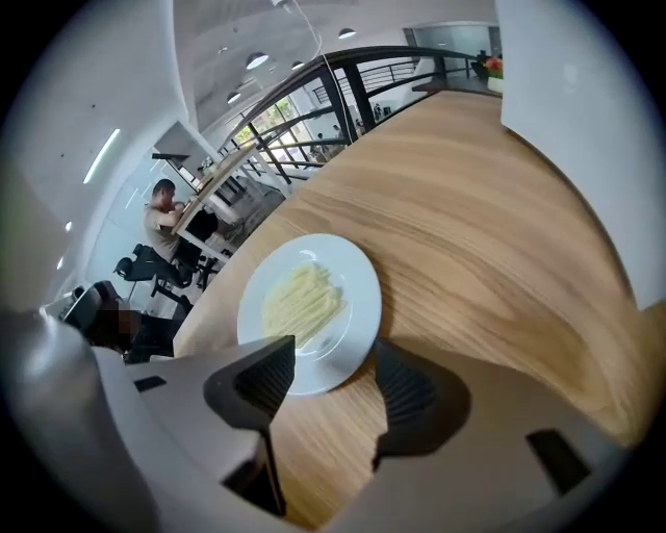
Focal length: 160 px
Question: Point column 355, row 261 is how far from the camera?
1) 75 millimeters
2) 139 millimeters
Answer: 2) 139 millimeters

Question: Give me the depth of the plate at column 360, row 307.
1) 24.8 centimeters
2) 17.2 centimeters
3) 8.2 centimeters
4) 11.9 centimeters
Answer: 4) 11.9 centimeters

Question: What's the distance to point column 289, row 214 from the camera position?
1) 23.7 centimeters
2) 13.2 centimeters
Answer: 1) 23.7 centimeters

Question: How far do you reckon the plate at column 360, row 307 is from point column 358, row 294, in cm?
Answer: 1.2 centimeters

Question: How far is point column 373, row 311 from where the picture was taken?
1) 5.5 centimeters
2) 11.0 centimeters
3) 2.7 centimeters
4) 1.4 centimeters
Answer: 2) 11.0 centimeters

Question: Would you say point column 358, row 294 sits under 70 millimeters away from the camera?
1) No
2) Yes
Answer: 1) No

